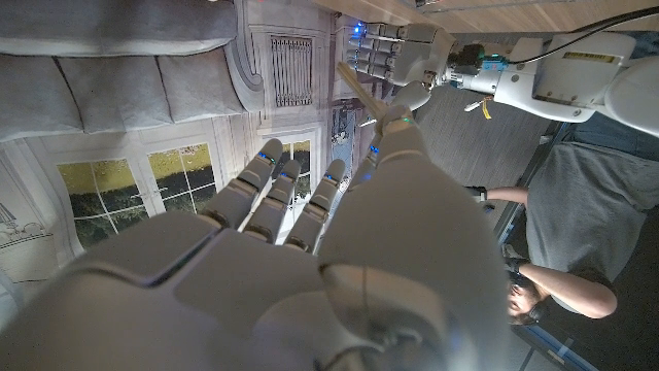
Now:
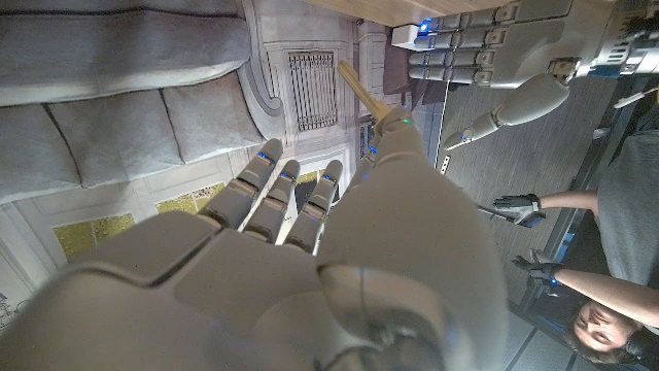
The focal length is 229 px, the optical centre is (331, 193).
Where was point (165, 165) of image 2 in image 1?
[157, 122]
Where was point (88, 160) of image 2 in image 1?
[90, 109]
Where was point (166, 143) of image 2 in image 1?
[159, 103]
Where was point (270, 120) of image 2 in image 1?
[251, 93]
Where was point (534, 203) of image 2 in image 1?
[482, 194]
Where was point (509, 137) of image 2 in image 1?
[474, 134]
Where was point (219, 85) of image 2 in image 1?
[207, 58]
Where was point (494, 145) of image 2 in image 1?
[462, 140]
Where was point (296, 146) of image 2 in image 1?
[273, 120]
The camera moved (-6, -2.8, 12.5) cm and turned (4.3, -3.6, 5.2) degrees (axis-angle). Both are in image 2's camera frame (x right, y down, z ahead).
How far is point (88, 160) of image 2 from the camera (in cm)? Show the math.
Same point in image 1: (90, 109)
Lens distortion: small, but non-square pixels can throw off triangulation
Depth ≈ 43.9 cm
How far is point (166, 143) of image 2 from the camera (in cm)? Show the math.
Same point in image 1: (159, 103)
Lens distortion: small, but non-square pixels can throw off triangulation
Depth ≈ 47.2 cm
